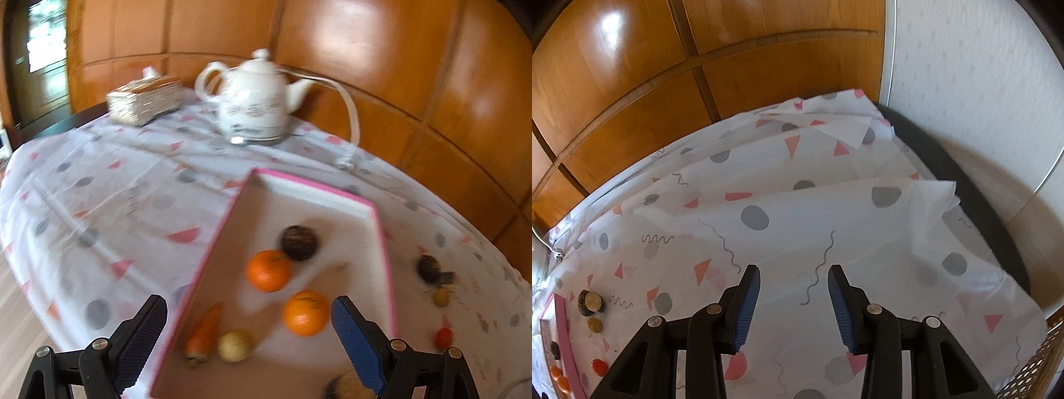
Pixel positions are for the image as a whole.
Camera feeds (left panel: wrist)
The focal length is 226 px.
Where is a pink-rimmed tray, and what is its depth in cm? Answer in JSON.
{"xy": [343, 238], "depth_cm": 28.1}
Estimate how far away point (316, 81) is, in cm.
42.1
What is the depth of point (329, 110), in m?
0.454
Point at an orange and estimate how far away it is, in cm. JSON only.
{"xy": [305, 312], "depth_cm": 17.1}
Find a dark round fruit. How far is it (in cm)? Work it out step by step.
Position in the image: (301, 237)
Opposite edges: (279, 237), (318, 249)
Size in the image = sqrt((318 - 279)^2 + (249 - 237)^2) = 41 px
True size: about 4.4 cm
Depth = focal length * true size / size in the image = 226 * 4.4 / 41 = 24.3 cm
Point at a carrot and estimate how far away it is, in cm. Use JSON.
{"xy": [204, 331], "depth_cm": 16.5}
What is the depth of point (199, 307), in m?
0.195
